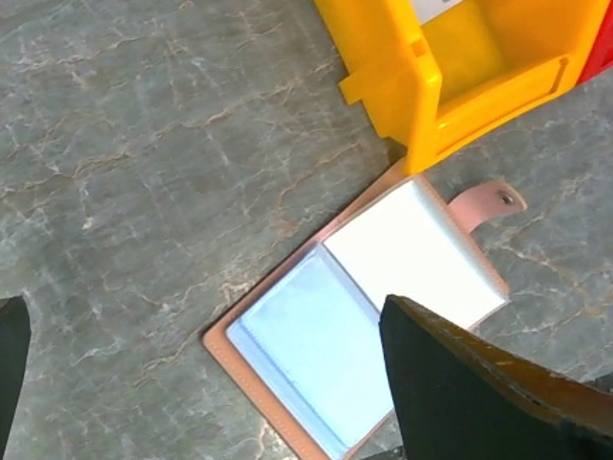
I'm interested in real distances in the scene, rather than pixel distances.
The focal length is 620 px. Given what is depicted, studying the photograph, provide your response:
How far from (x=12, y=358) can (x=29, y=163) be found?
0.191 m

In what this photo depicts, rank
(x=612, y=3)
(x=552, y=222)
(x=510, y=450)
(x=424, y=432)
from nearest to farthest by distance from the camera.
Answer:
1. (x=510, y=450)
2. (x=424, y=432)
3. (x=612, y=3)
4. (x=552, y=222)

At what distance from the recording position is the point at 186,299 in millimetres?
316

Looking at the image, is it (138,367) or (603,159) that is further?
(603,159)

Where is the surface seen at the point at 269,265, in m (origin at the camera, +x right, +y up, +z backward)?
(-0.021, -0.019, -0.335)

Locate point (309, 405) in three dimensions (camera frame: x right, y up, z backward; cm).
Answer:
(0.1, -9.3, -32.9)

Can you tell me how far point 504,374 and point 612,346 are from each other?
1.167 feet

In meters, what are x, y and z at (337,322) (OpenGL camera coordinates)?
(0.016, -0.050, -0.335)

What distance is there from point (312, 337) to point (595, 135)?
23.3 centimetres

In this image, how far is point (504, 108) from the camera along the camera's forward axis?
353mm

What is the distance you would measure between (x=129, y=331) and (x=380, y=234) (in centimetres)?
14.4

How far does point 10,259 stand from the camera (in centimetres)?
28.5

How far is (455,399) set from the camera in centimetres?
11.1

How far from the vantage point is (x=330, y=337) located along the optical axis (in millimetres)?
334

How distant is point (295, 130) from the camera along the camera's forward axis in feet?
1.134

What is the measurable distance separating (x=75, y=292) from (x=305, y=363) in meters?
0.125

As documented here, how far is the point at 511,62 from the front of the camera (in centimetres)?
39.1

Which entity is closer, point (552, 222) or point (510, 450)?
point (510, 450)

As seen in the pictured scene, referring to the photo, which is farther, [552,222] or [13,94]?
[552,222]

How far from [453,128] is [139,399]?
0.215 meters

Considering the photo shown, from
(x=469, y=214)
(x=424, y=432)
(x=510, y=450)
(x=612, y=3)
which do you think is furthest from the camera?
(x=469, y=214)

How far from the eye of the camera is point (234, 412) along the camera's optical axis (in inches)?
12.67

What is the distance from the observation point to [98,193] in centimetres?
30.3
